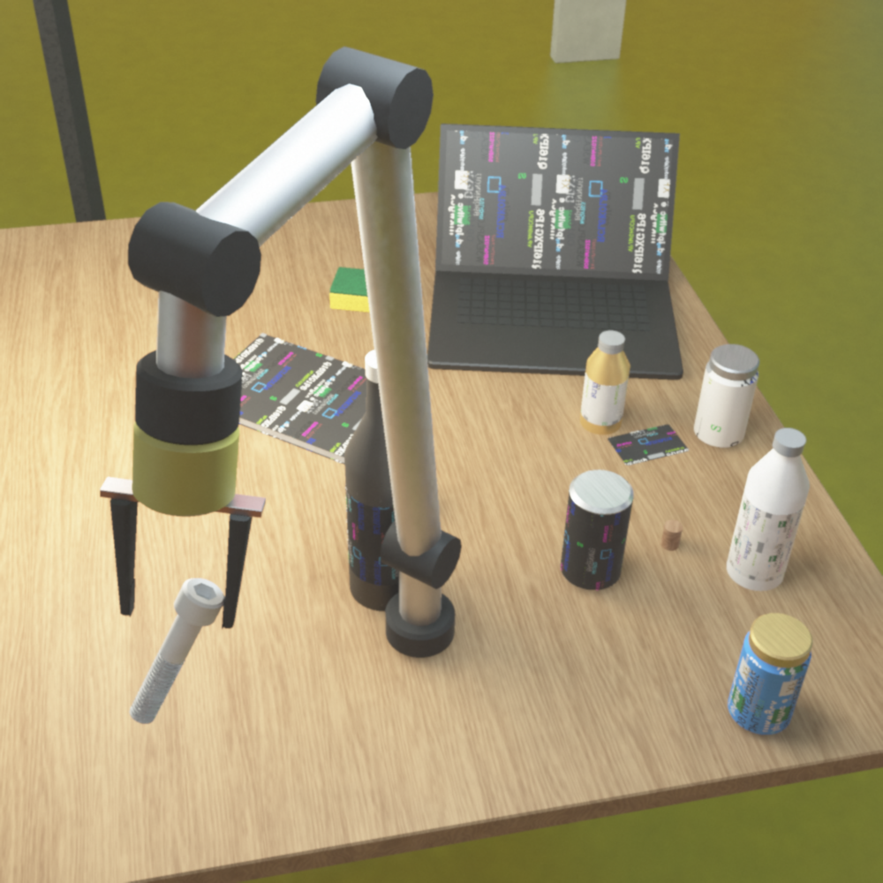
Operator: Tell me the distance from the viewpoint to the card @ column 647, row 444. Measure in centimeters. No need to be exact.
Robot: 150 cm.
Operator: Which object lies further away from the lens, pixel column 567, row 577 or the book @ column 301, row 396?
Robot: The book @ column 301, row 396.
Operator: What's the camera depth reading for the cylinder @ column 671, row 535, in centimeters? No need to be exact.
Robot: 135 cm.
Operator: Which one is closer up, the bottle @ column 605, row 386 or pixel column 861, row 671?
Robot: Pixel column 861, row 671.
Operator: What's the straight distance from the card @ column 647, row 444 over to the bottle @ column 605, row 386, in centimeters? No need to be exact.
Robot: 10 cm.
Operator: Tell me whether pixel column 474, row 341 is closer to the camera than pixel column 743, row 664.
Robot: No.
